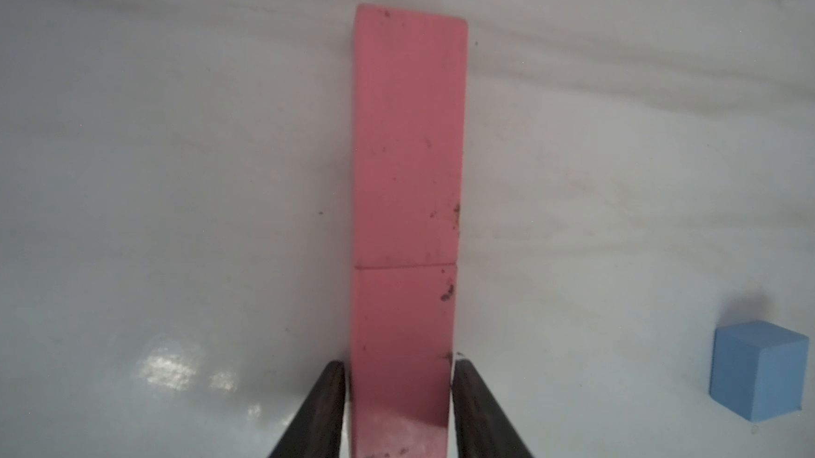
finger-to-blue cube gap: 14 centimetres.
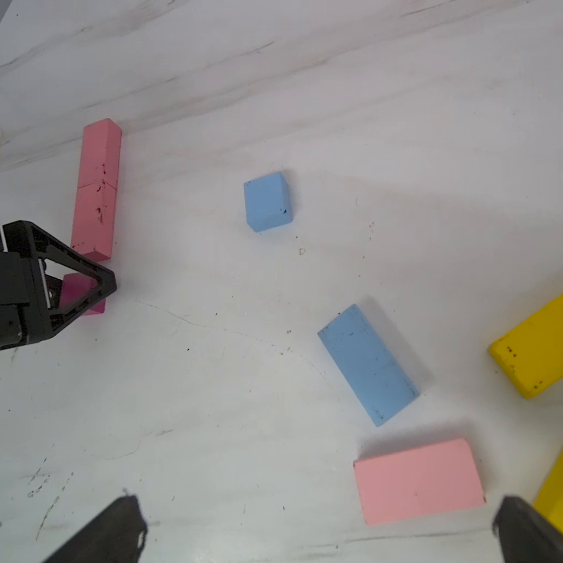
finger-to-small blue cube gap: 20 centimetres.
